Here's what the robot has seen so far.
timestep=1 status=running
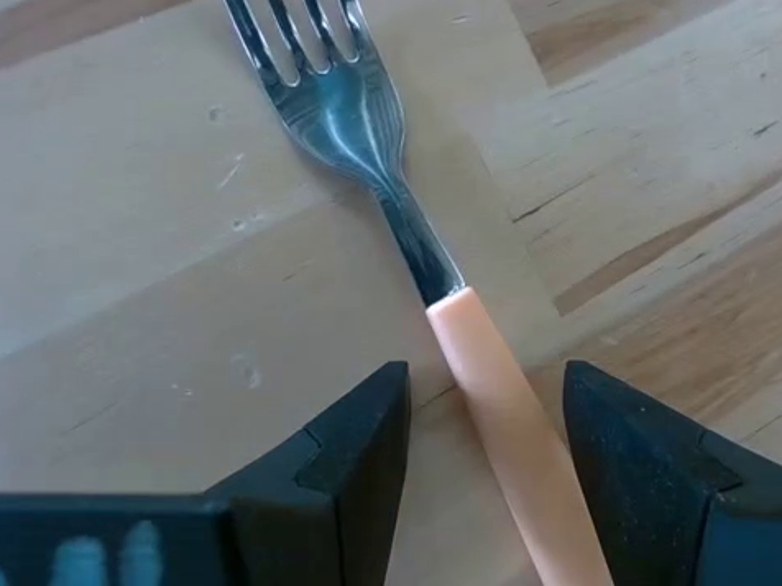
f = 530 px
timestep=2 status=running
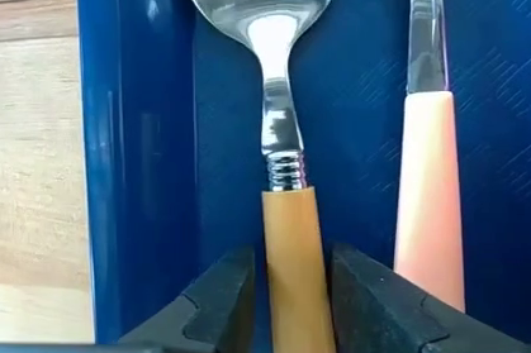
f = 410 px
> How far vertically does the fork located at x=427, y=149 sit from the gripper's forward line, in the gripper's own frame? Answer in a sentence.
I'd say 32 millimetres up.
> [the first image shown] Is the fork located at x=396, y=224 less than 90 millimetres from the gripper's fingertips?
Yes
